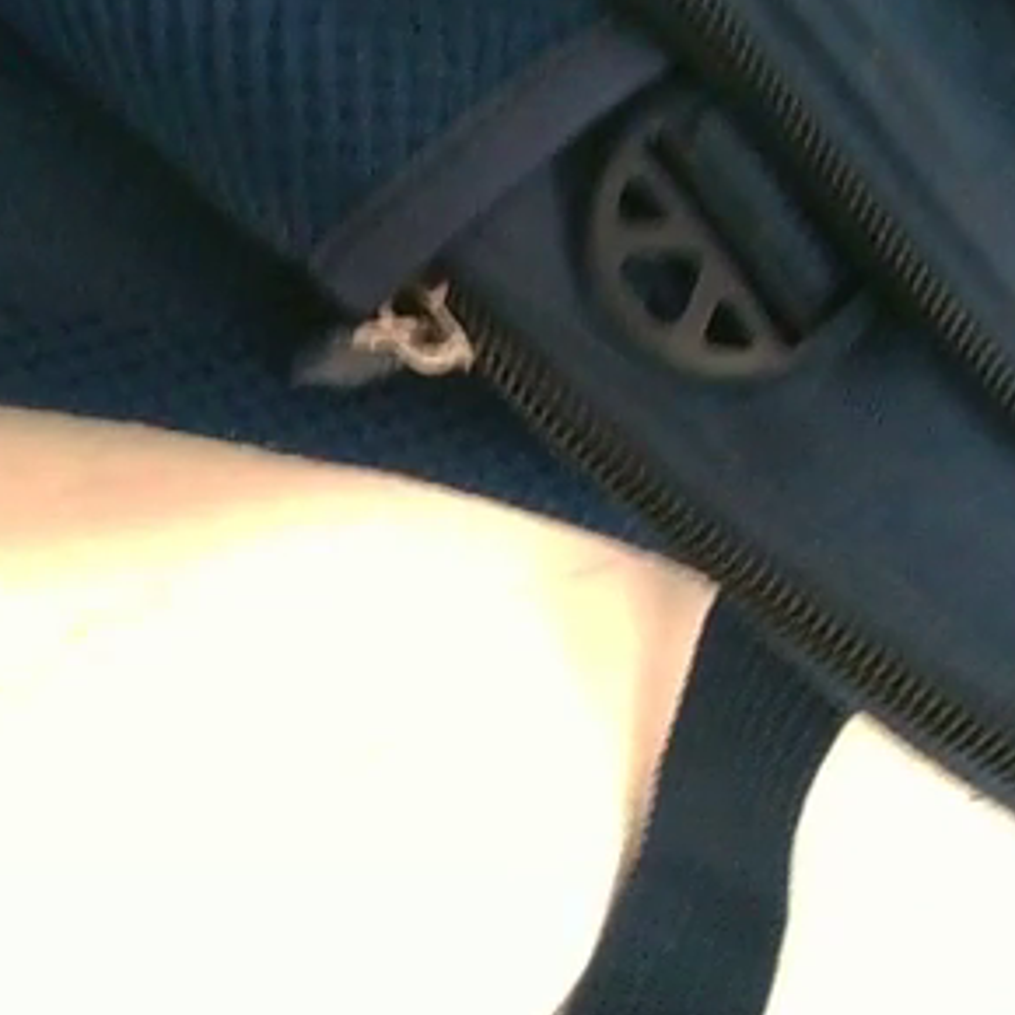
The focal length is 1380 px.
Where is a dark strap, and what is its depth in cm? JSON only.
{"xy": [656, 971], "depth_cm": 18.8}
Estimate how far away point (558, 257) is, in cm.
13.3
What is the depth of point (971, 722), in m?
0.143
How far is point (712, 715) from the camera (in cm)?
18.9
